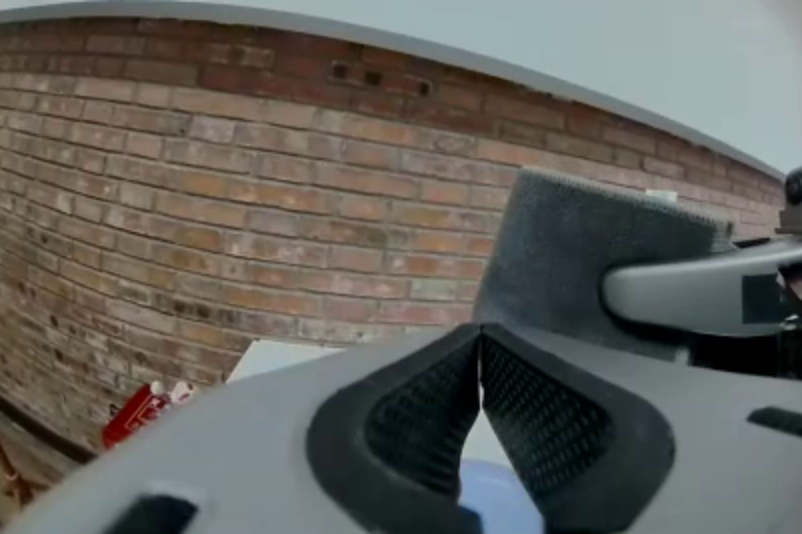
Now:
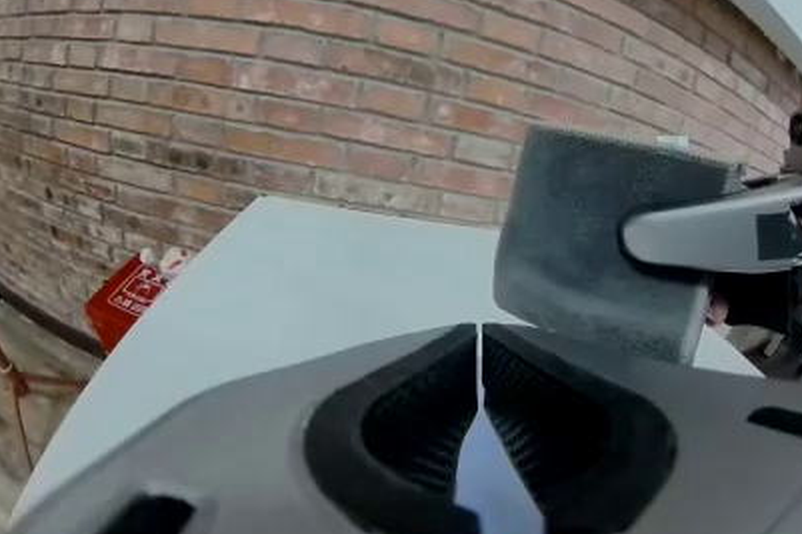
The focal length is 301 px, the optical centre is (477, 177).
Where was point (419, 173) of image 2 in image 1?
[383, 313]
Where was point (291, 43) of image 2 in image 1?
[271, 219]
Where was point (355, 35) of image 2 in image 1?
[321, 210]
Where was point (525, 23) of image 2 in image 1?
[455, 184]
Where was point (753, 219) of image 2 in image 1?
moved
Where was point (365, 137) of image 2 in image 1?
[336, 289]
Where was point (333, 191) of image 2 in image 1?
[314, 333]
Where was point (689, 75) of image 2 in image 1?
hidden
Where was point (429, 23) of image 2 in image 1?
[378, 196]
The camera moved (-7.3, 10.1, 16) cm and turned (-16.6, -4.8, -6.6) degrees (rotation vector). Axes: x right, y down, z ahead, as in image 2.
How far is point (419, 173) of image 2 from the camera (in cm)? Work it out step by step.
Match in image 1: (383, 313)
Lens distortion: too large to triangulate
Estimated depth ≈ 57.0 cm
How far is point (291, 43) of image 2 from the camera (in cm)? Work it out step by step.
Match in image 1: (271, 219)
Lens distortion: too large to triangulate
Estimated depth ≈ 44.8 cm
